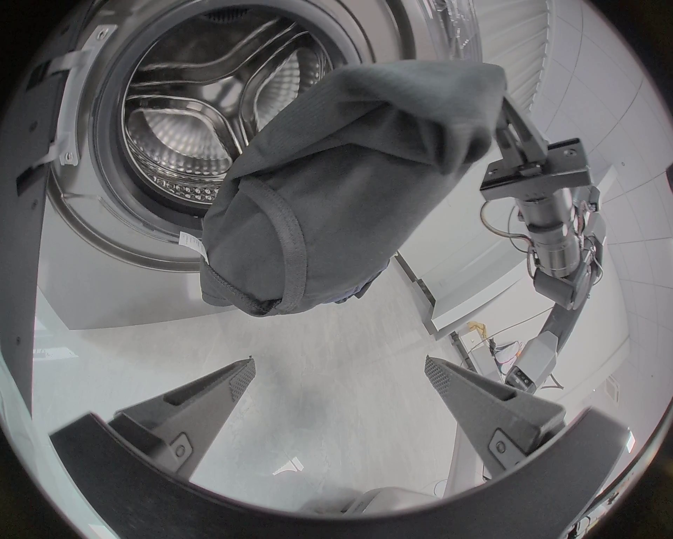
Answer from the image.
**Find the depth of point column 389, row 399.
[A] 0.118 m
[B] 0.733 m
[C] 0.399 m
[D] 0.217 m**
[B]

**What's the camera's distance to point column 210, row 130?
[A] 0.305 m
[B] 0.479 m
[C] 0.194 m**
[A]

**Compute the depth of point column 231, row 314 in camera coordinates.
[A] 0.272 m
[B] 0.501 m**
[B]

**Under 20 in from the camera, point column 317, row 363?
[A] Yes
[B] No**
[B]

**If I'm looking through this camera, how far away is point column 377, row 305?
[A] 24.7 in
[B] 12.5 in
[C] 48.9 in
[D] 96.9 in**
[C]

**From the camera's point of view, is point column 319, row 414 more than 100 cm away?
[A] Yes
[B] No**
[B]

